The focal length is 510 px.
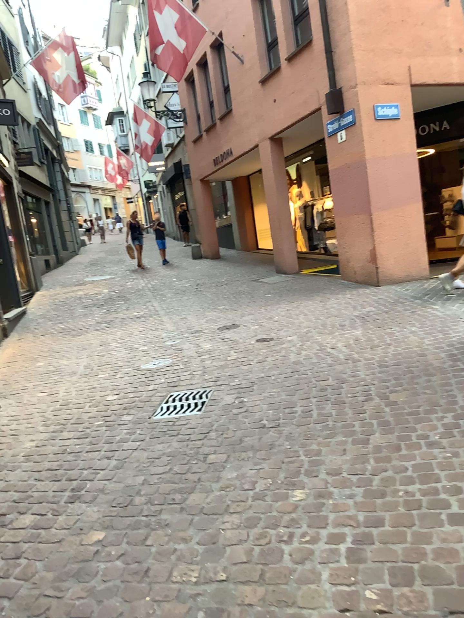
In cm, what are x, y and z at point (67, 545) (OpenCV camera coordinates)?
(-72, 108, 228)

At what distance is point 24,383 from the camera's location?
482 cm

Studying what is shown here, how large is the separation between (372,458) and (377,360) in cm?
167

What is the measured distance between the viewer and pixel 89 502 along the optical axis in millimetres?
2611

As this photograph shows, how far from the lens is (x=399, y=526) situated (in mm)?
2018

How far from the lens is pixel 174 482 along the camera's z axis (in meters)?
2.66

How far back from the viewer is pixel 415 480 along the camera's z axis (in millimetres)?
2311

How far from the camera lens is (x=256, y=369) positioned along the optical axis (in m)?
4.39

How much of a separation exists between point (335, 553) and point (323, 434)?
103cm

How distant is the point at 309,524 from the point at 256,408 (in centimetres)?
140

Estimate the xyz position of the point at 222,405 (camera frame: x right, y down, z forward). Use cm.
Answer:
(-6, 73, 365)

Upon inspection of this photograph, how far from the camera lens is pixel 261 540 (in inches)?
81.7

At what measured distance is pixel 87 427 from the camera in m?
3.61

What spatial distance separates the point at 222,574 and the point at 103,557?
1.81 ft

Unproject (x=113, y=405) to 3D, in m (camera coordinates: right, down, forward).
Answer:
(-0.91, 0.80, 3.98)

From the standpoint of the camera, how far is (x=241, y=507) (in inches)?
91.8

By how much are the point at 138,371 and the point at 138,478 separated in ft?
6.84
